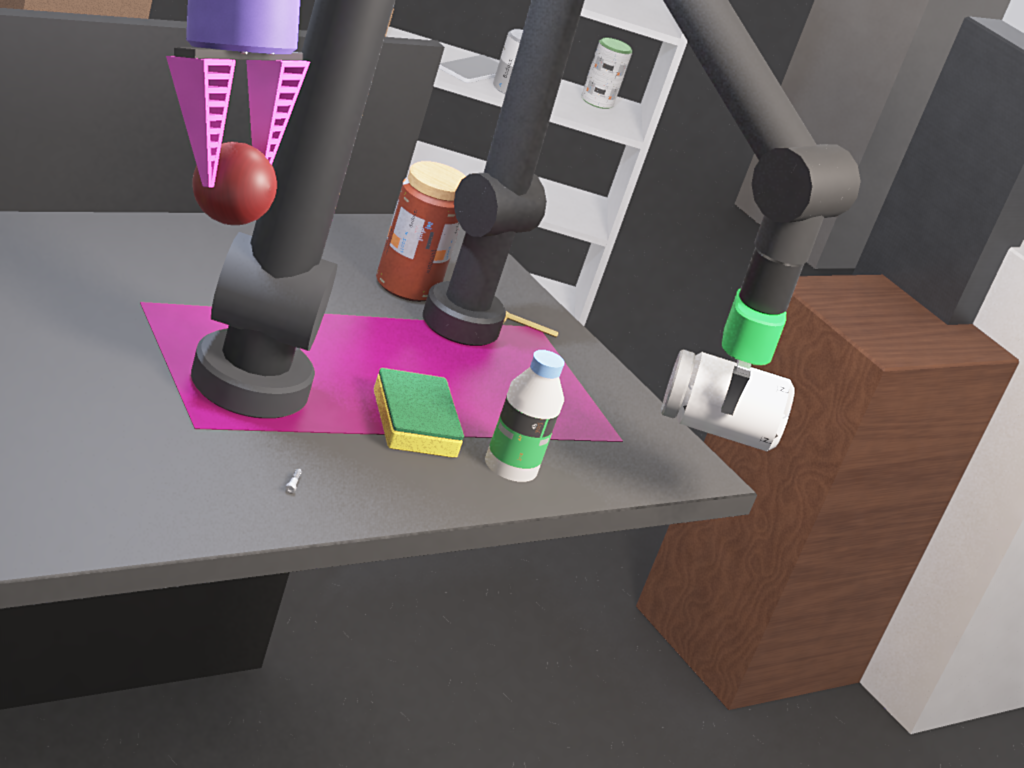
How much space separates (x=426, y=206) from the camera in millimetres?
1962

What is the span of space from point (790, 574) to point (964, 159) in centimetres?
72.6

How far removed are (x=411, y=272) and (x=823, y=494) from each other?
1094 millimetres

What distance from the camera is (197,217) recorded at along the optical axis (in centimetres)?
204.5

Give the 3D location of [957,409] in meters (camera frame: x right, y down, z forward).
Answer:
(0.716, 0.041, 2.917)

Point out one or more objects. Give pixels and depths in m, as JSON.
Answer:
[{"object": "ball", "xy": [237, 186], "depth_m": 1.215}, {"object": "jar", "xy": [707, 395], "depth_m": 1.711}]

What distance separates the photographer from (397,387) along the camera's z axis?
1793 mm

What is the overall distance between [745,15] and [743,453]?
13.787 feet

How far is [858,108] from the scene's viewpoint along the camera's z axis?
15.536 feet

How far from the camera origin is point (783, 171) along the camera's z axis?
1.61 meters

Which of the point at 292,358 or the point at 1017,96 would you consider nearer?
the point at 292,358

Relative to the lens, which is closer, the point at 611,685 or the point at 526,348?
the point at 526,348

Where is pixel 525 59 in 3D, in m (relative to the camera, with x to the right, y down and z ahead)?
(0.014, -0.329, 1.840)

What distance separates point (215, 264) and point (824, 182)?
0.70 meters

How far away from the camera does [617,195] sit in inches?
140.12

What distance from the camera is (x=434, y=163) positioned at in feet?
6.58

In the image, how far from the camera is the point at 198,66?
1164mm
